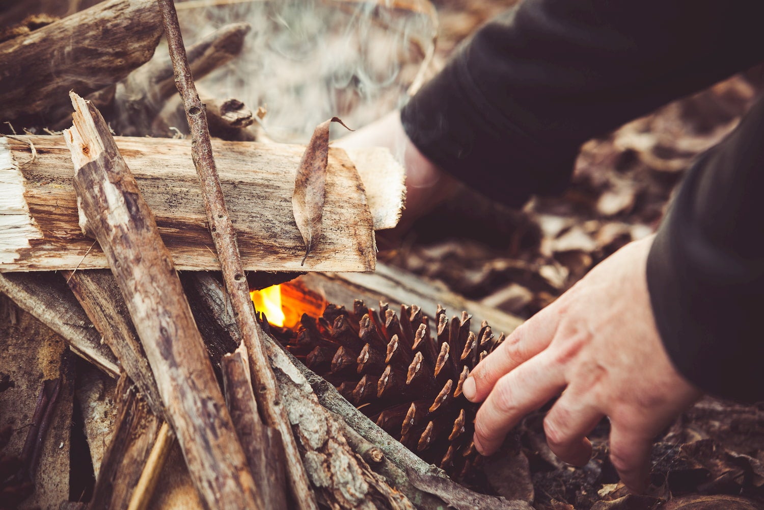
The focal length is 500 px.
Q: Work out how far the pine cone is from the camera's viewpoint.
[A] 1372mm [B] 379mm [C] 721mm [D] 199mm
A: [B]
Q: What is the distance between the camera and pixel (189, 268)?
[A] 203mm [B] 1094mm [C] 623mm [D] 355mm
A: [D]
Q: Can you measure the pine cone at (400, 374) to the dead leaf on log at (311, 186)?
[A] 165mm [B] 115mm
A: [A]
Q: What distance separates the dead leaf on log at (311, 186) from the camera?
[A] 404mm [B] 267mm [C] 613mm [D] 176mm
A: [A]
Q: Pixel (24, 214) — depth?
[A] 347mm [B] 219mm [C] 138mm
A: [A]
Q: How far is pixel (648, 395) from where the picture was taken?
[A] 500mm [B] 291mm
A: [B]
